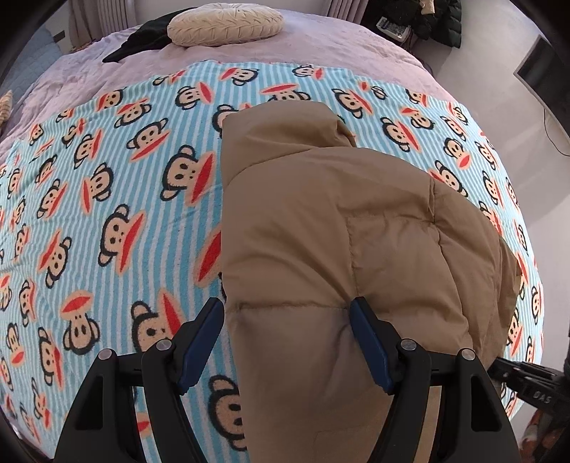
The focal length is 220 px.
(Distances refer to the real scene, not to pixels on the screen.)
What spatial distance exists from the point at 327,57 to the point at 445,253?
0.578 meters

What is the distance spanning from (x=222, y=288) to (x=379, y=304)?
146mm

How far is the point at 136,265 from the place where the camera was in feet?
0.646

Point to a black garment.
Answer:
[142,42]

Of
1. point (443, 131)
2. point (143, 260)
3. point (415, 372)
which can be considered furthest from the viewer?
point (443, 131)

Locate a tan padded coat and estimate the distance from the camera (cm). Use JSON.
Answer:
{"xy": [320, 232], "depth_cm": 12.2}

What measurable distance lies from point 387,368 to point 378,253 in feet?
0.228

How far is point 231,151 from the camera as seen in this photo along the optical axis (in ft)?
0.515

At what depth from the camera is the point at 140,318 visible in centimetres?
17.8

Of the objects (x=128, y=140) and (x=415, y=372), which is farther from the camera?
(x=128, y=140)

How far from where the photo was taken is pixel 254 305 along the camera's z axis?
114 millimetres

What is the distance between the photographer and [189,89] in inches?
11.52

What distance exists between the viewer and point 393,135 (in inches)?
12.62

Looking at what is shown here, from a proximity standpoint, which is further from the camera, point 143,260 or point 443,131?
point 443,131

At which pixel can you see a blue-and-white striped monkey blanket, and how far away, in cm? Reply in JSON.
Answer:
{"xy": [106, 213], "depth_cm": 21.5}

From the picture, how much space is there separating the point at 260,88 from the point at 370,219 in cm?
33.9

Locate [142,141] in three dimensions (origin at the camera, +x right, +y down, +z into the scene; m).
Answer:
(-0.222, -0.156, 0.258)

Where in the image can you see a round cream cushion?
(224, 21)

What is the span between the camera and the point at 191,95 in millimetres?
287

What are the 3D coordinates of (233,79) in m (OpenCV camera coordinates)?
(-0.101, -0.310, 0.321)

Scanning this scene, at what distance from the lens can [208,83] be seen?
1.005 ft

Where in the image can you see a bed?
(320, 46)
